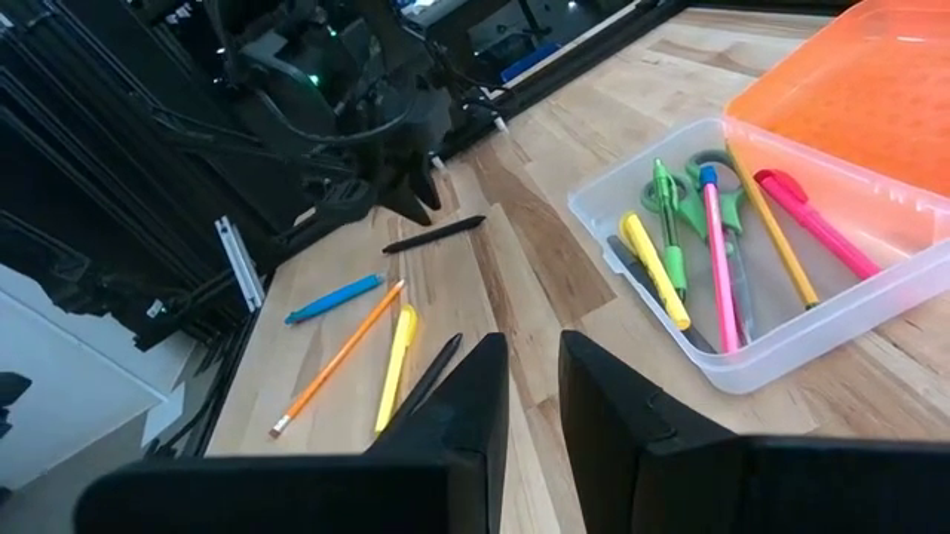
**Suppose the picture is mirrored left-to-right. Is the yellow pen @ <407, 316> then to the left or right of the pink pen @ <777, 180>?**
right

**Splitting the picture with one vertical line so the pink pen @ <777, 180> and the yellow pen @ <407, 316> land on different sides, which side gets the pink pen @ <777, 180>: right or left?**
right

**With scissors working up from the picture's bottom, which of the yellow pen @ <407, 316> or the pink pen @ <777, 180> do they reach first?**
the yellow pen

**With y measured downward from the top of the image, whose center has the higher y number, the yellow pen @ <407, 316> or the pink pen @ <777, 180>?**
the yellow pen

